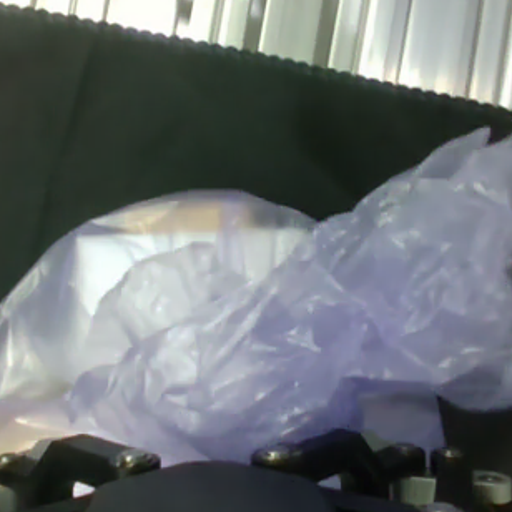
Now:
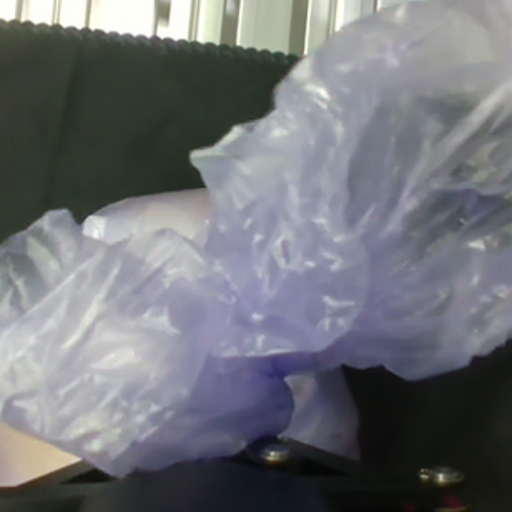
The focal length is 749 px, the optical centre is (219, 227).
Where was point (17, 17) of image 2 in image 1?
[32, 4]
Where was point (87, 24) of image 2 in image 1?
[104, 17]
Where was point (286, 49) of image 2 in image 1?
[310, 58]
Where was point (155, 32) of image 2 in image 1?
[175, 31]
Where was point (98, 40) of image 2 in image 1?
[115, 35]
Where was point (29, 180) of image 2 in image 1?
[31, 176]
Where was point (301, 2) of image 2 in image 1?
[331, 11]
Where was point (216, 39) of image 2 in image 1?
[239, 43]
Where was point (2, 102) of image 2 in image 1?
[9, 92]
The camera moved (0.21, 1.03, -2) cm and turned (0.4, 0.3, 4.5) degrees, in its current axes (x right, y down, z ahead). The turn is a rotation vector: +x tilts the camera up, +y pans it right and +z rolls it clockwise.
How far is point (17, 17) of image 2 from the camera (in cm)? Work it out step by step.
Match in image 1: (32, 4)
Lens distortion: small
Without the rotation = (32, 4) rotated by (-0.4, -0.3, -4.5) degrees = (11, 25)
Shift in y = 25 - 17 = 8 px, too small to triangulate
Depth: about 43.4 cm
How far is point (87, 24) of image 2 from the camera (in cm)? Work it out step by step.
Match in image 1: (104, 17)
Lens distortion: small
Without the rotation = (104, 17) rotated by (-0.4, -0.3, -4.5) degrees = (84, 32)
Shift in y = 32 - 24 = 8 px, too small to triangulate
Depth: about 43.6 cm
